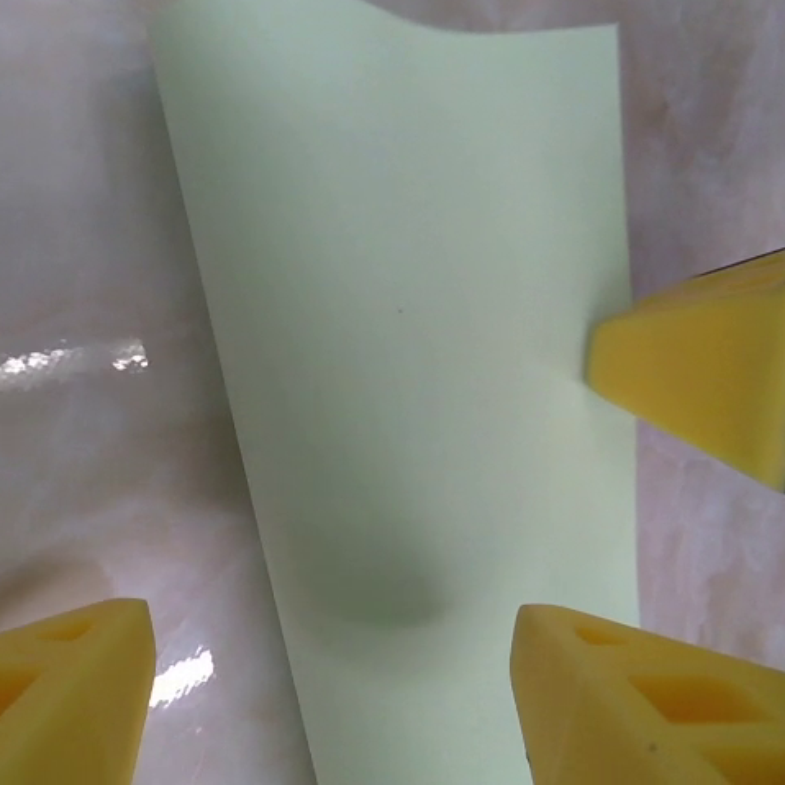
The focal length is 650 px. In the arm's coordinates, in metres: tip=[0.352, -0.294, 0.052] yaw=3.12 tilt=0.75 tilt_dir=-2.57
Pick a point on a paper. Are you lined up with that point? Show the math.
Paper: pixel (333, 220)
Spot straight below the gripper: (219, 568)
Gap right in the image ≈ 0.024 m
Gap up in the image ≈ 0.068 m
Image right, in the arm's axes = (cos(yaw), sin(yaw)) = (cos(3.12), sin(3.12)) = (-1.000, 0.022)
Image up, in the arm's axes = (-sin(yaw), cos(yaw)) = (-0.022, -1.000)
Move = gap right × image right + gap up × image up = 0.024 × (-1.000, 0.022) + 0.068 × (-0.022, -1.000) = (-0.025, -0.067) m
Target = tip + move = (0.352, -0.294) + (-0.025, -0.067) = (0.327, -0.361) m
Distance to move = √((-0.025)² + (-0.067)²) = 0.072 m
Lined up (within 0.02 m)? 0.072 ≥ 0.02, so no
